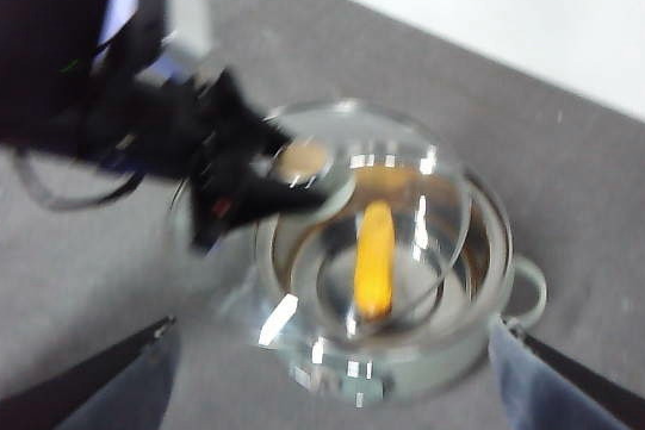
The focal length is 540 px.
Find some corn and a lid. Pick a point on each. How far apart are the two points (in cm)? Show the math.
Corn: at (374, 261), depth ≈ 53.0 cm
Lid: at (432, 218), depth ≈ 55.6 cm
Difference across the image ≈ 7.4 cm
Depth difference = 55.6 - 53.0 = 2.6 cm
Straight-line distance = √(difference across the image² + depth difference²) = √(7.4² + 2.6²) = 7.8 cm
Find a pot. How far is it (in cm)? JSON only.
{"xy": [432, 355], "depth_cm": 42.8}
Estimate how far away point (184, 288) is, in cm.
62.5
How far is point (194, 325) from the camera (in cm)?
59.8
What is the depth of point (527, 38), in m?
0.744
